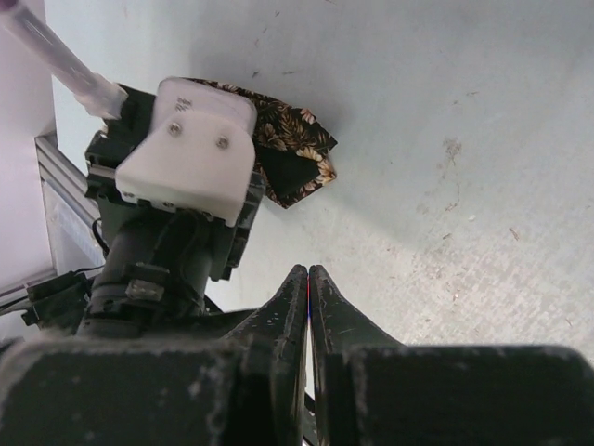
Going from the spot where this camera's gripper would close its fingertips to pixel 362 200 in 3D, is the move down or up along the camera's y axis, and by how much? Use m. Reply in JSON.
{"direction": "up", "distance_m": 0.033}

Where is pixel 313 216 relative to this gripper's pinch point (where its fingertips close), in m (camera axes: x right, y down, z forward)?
(0.009, -0.023, 0.149)

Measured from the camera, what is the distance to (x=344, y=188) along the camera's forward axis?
0.890ft

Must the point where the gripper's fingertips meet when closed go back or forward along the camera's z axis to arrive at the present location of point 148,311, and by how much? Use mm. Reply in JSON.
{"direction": "forward", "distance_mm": 48}

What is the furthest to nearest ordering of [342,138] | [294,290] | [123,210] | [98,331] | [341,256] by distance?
[341,256] → [342,138] → [123,210] → [98,331] → [294,290]

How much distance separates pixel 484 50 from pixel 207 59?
0.701ft

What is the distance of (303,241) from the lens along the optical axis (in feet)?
1.03

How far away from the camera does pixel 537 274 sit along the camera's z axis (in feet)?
0.68

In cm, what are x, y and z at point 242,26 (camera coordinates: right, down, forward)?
(-3.9, -14.0, 28.6)

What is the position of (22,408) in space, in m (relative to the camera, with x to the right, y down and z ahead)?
(-0.022, 0.015, 0.032)

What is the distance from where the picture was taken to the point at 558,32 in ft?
0.56

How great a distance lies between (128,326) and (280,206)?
0.16 meters

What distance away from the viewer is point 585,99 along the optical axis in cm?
17.1

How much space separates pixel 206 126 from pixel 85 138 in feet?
1.36

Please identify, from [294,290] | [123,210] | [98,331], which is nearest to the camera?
[294,290]

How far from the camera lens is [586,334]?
0.657 ft

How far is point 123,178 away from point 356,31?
6.09 inches

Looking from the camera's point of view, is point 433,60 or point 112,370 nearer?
point 112,370

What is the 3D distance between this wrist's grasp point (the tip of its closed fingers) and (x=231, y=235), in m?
0.09

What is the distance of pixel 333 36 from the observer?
0.793 ft

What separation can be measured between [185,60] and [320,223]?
0.594 ft

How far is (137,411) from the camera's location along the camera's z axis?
0.103 ft

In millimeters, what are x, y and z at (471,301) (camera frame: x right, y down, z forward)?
(105, 47, 236)

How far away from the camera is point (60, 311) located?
0.40m

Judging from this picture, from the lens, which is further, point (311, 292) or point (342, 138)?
point (342, 138)

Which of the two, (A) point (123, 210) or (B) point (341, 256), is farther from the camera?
(B) point (341, 256)

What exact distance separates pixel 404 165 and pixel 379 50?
2.65 inches
